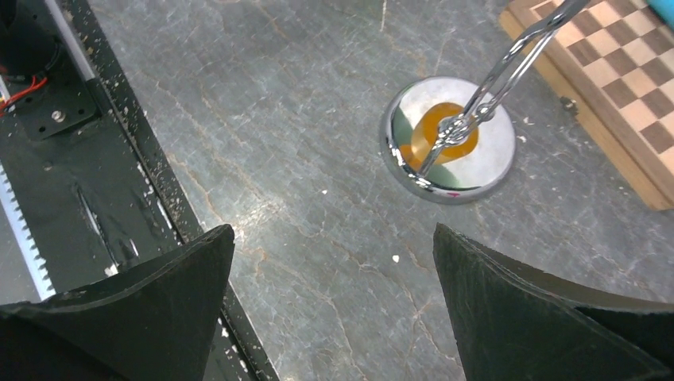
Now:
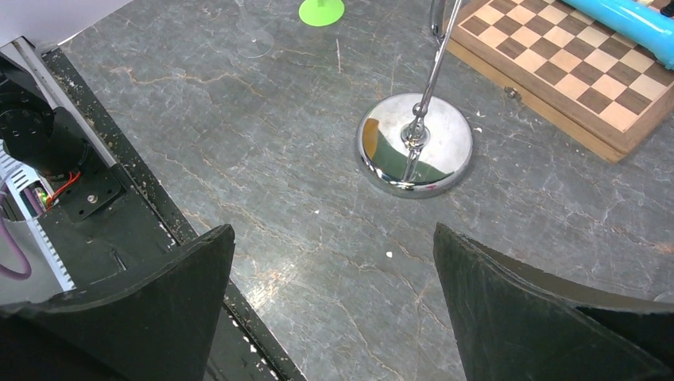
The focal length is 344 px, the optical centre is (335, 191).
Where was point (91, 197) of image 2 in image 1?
[56, 113]
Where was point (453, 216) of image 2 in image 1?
[473, 231]
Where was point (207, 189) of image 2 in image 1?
[202, 135]
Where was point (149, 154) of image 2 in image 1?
[136, 76]
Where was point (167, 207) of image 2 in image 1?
[149, 145]
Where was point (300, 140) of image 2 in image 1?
[320, 102]
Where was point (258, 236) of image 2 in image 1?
[252, 206]
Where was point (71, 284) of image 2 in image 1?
[18, 215]
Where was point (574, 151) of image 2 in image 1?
[617, 187]
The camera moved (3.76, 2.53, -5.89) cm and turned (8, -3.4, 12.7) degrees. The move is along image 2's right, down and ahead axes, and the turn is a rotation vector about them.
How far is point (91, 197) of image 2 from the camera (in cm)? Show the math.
Match in image 1: (56, 113)
Lens distortion: small
With the camera's turn undone = (56, 113) rotated by (-8, 3.4, -12.7) degrees = (86, 221)
Shift in y = 221 - 197 = 24 px
Pixels from centre = 221 - 191 = 30 px
Depth = (focal length * move down - pixels from centre * move ahead) / shift = (344 * 2.53 - 30 * (-5.89)) / 24 = (870.32 - (-176.7)) / 24 = 1047.02 / 24 = 43.6 cm
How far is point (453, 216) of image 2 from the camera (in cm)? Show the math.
Match in image 1: (473, 231)
Lens distortion: small
With the camera's turn undone = (473, 231) rotated by (-8, 3.4, -12.7) degrees = (511, 247)
Shift in x = 511 - 453 = 58 px
Pixels from centre = 511 - 335 = 176 px
Depth = (focal length * move right - pixels from centre * move ahead) / shift = (344 * 3.76 - 176 * (-5.89)) / 58 = (1293.44 - (-1036.64)) / 58 = 2330.08 / 58 = 40.2 cm
